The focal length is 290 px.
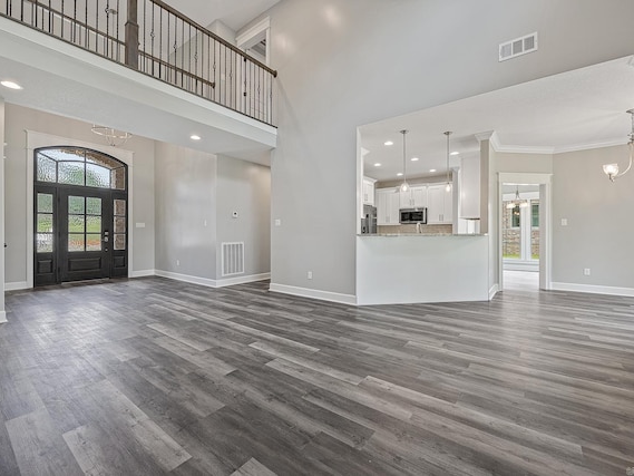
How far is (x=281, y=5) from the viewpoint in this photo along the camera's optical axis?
5.38m

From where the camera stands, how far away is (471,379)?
7.06 ft

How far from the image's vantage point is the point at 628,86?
3166mm

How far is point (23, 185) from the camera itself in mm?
5679

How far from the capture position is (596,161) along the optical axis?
5.32m

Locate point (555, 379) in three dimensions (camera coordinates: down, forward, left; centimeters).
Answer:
(104, 216, -175)

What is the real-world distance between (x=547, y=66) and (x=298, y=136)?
341 centimetres

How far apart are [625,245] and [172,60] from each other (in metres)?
10.4

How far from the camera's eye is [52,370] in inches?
90.0

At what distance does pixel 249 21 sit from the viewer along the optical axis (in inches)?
236

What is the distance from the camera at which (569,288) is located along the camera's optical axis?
5.56 metres

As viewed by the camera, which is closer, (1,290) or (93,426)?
(93,426)

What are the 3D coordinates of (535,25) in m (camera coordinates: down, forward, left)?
(-2.21, 3.04, -2.26)

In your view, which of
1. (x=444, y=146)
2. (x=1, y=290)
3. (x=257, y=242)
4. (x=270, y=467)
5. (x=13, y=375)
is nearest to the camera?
(x=270, y=467)

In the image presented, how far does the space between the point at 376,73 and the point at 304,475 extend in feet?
15.1

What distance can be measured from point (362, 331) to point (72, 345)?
9.51 ft

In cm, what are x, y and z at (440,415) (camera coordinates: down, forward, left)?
(105, 174, -73)

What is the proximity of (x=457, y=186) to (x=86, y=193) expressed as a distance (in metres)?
8.76

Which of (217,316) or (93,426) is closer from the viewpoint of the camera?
(93,426)

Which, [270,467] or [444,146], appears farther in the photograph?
[444,146]

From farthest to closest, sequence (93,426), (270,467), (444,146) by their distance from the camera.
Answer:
(444,146)
(93,426)
(270,467)

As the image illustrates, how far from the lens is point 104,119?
3.91 metres

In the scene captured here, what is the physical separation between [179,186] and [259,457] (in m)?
6.60
